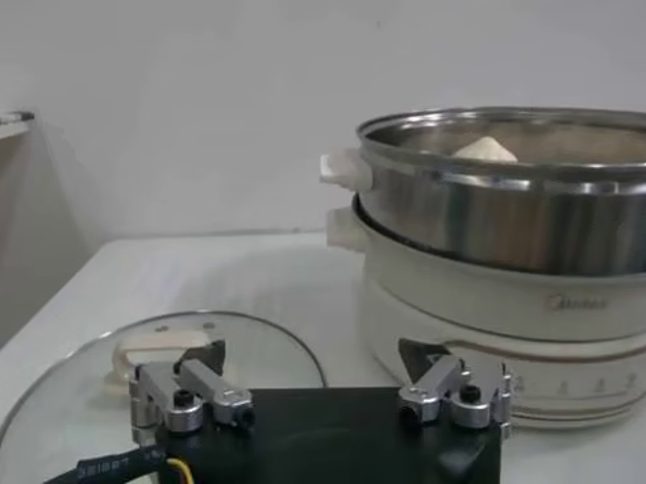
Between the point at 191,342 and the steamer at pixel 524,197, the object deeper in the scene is the point at 191,342.
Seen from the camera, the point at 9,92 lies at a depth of 63 cm.
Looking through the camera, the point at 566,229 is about 28 cm away.
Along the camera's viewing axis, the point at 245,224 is 74 cm out.
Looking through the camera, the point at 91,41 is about 61 cm away.
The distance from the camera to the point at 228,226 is 74 cm.
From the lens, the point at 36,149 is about 66 cm away.
